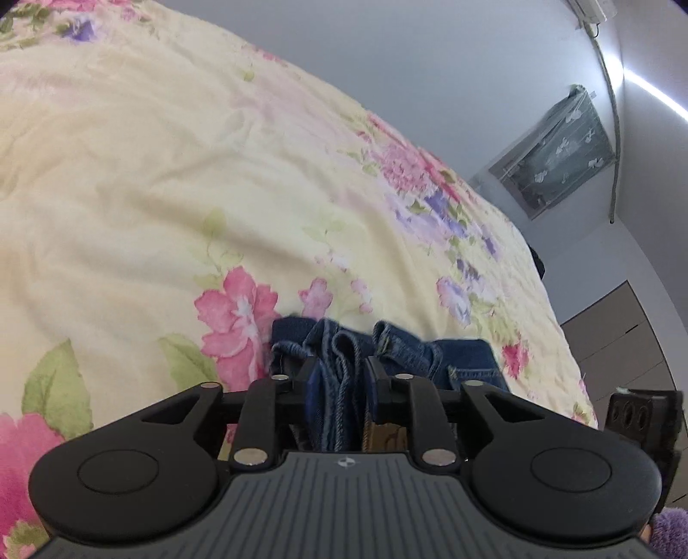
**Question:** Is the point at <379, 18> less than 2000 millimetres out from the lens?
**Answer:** yes

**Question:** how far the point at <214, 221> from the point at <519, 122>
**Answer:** approx. 2218 millimetres

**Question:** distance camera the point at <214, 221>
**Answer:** approx. 204 millimetres

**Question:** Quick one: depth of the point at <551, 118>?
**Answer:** approx. 1659 millimetres

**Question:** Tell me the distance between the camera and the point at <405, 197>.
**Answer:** approx. 461 millimetres

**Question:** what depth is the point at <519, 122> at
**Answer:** approx. 1704 millimetres

